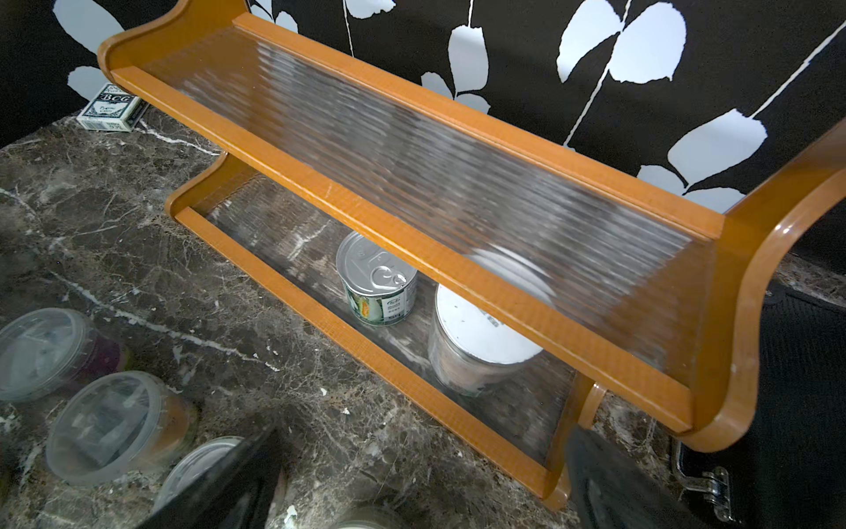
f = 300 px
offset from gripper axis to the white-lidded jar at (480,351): 3.8 centimetres right / 3.9 centimetres down
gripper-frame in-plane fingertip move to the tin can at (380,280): 3.6 centimetres left / 3.4 centimetres down
